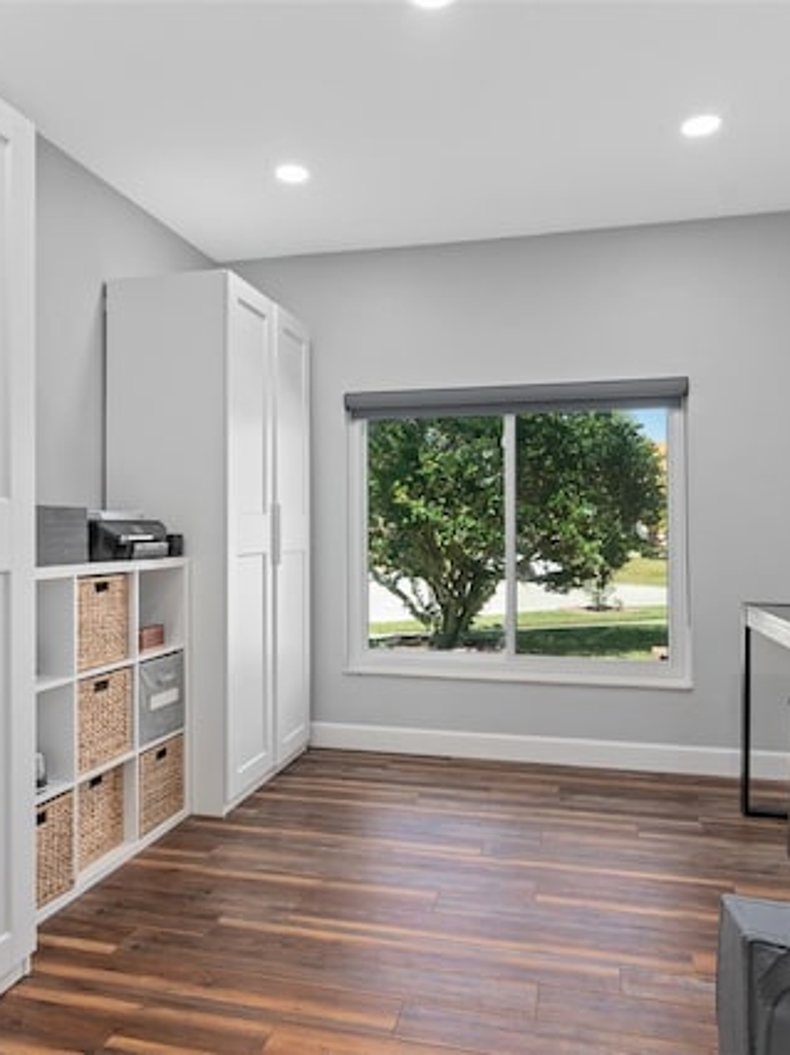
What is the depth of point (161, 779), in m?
2.994
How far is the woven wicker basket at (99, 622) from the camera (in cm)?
267.8
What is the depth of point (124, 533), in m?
2.820
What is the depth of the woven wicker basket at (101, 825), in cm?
269.1
